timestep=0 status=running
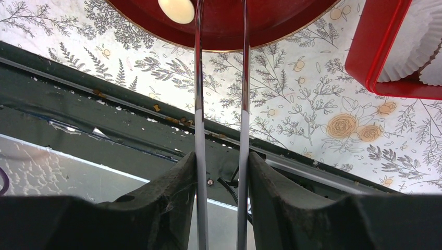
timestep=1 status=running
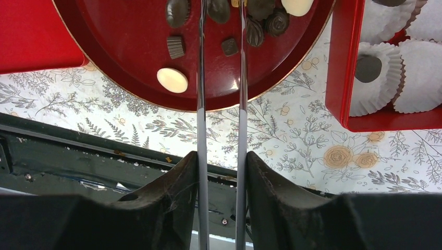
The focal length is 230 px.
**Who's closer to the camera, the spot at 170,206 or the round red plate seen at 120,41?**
the spot at 170,206

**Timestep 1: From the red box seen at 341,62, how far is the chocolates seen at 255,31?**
~9.5 centimeters

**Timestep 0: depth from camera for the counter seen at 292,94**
~28.4 centimeters

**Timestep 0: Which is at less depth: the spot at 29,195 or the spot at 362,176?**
the spot at 362,176

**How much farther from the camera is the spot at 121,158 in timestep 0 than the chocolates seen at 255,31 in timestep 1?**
11.8 centimeters

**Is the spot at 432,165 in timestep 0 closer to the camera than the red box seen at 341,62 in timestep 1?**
no

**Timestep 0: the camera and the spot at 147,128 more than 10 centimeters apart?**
yes

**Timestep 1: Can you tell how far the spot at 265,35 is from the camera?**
~25.8 centimeters

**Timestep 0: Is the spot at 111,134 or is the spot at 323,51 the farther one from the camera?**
the spot at 111,134

